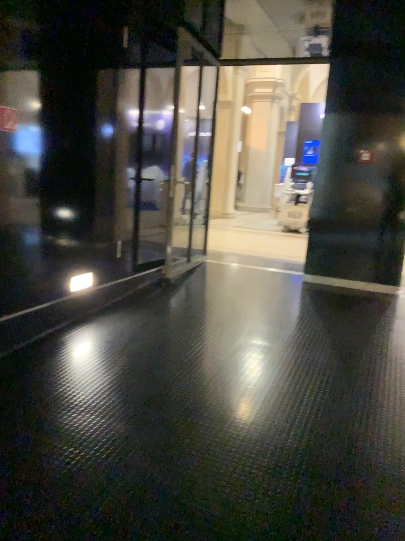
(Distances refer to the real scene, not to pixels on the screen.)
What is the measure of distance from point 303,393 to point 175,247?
8.35ft

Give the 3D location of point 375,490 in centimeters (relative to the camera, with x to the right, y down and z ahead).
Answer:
(78, 102, 203)

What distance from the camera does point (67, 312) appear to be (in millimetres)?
3674

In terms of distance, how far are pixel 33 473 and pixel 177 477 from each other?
2.09 ft

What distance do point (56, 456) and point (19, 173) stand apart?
72.2 inches

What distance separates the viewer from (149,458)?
2.15 metres

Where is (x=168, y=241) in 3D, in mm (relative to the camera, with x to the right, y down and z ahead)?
(-359, -257, 4906)

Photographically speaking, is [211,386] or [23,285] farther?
[23,285]

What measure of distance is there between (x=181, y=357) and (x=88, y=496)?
140 cm

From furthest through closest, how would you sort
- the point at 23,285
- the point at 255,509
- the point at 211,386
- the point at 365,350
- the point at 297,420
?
1. the point at 365,350
2. the point at 23,285
3. the point at 211,386
4. the point at 297,420
5. the point at 255,509

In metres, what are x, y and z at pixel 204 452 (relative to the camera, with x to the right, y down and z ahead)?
(0.01, 0.92, 2.22)

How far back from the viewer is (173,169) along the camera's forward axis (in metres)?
4.70

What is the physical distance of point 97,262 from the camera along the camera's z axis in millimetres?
4141

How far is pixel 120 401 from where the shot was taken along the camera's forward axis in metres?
2.63

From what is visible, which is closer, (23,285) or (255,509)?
(255,509)

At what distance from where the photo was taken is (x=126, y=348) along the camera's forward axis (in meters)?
3.32

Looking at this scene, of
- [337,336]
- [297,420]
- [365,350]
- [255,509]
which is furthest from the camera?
[337,336]

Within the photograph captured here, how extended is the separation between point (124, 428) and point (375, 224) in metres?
3.58

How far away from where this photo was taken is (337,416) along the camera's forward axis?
2.57 meters

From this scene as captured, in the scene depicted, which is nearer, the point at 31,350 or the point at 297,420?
the point at 297,420

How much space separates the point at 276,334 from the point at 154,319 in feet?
3.47

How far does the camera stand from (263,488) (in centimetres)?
199

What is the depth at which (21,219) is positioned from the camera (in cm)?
310
